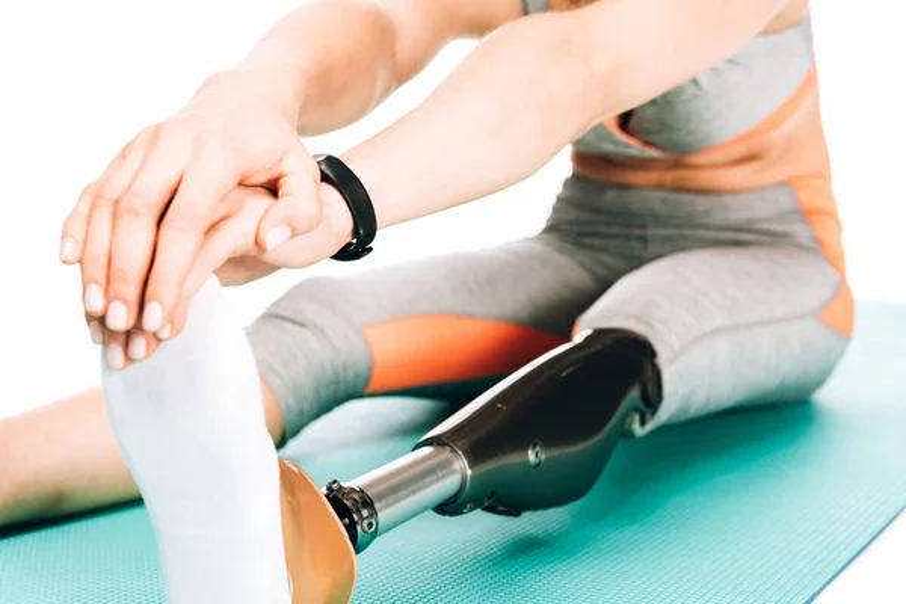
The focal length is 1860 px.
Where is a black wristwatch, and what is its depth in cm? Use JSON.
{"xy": [354, 204], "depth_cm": 115.4}
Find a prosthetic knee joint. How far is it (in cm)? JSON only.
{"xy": [515, 441], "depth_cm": 133.3}
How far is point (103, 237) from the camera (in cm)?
102.2
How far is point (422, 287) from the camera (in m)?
1.690
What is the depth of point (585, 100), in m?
1.278
